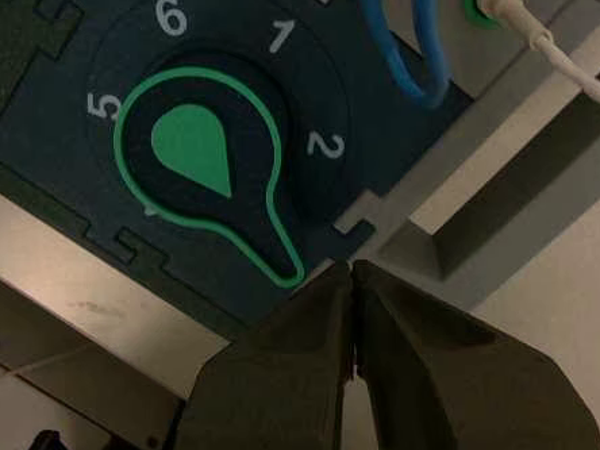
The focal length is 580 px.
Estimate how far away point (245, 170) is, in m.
0.143
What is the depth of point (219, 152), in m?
0.140
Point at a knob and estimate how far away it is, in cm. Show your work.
Pixel: (199, 161)
Edge pixels: (126, 186), (283, 166)
Size in the image = √((283 − 126)² + (186 − 166)²) = 158 px
Physical size ≈ 4.0 cm
Distance = focal length × physical size ÷ size in the image = 580 × 4.0 ÷ 158 = 14.7 cm
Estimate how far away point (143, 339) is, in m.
0.307
